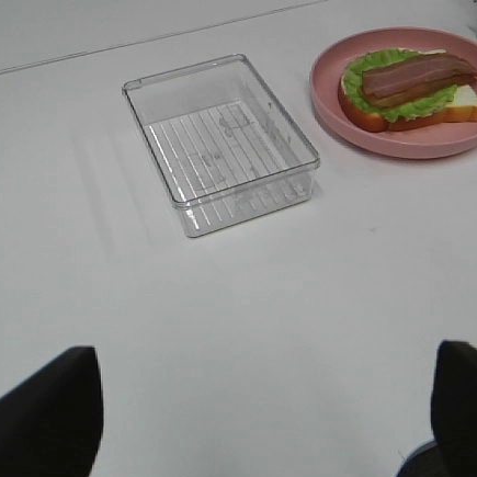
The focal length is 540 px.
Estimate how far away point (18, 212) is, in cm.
49.9
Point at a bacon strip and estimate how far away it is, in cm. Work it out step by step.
Position in the image: (393, 84)
Opposite edges: (363, 92), (469, 62)
Apparent span = sqrt((469 - 363)^2 + (92 - 62)^2) = 110 px
True span: about 12.1 cm
Depth = focal length * true span / apparent span = 540 * 12.1 / 110 = 59.4 cm
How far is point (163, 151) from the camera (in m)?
0.551
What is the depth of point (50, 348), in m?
0.405
